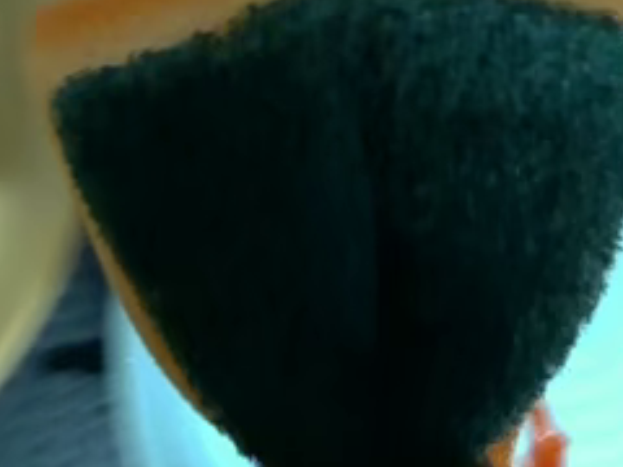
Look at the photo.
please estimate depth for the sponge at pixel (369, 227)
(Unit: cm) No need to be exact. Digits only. 7
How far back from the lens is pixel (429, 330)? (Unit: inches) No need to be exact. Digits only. 3
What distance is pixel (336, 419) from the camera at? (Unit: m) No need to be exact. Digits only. 0.07
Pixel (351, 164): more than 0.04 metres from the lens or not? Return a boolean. true
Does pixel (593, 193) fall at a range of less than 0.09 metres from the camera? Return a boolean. true
